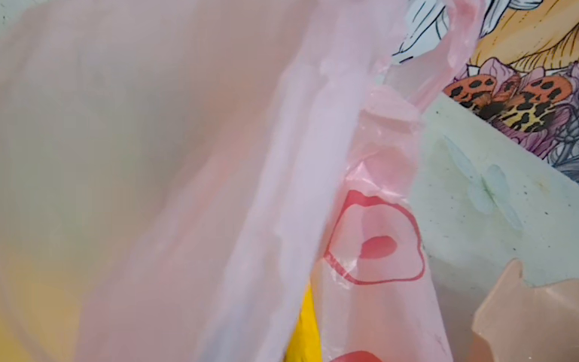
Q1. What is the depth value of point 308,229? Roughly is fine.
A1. 4 inches

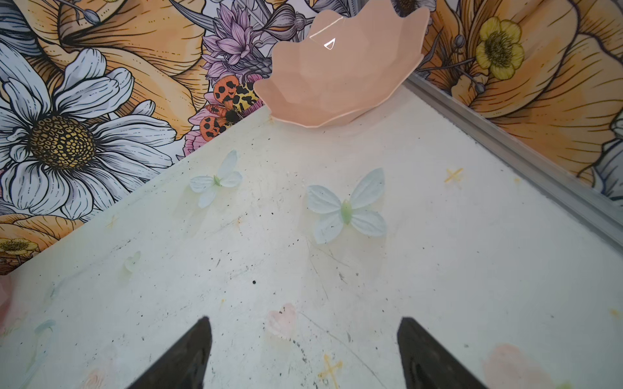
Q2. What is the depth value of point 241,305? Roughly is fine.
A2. 10 inches

